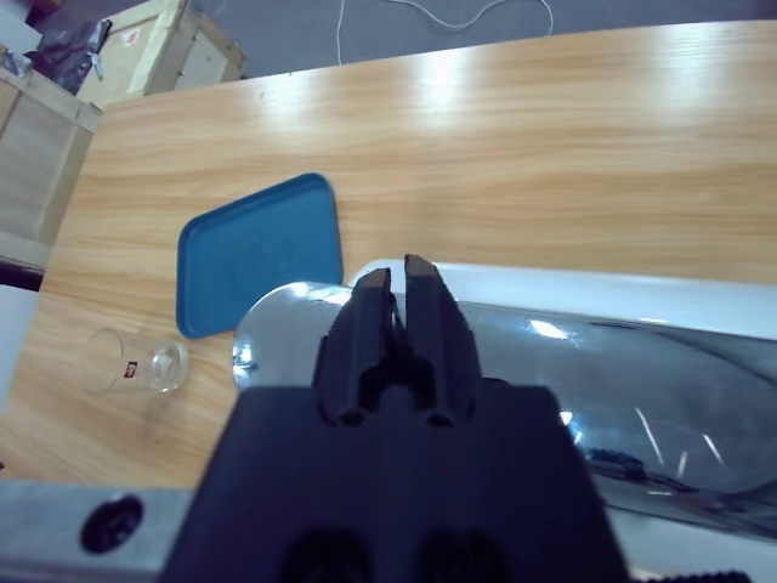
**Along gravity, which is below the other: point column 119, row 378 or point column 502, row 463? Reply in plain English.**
Point column 119, row 378 is lower.

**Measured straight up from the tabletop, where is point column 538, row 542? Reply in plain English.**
It's 0.279 m up.

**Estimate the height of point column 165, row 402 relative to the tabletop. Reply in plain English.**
Its height is 0.000 m.

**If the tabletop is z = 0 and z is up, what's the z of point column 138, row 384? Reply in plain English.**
Its height is 0.034 m.

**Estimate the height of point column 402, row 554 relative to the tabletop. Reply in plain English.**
Its height is 0.284 m.

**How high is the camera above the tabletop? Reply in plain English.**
The camera is at 0.327 m.

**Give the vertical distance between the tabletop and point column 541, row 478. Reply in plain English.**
Its height is 0.272 m.

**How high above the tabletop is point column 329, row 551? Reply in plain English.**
It's 0.285 m up.

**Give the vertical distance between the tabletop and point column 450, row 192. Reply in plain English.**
Its height is 0.000 m.

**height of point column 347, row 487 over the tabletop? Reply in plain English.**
It's 0.281 m up.

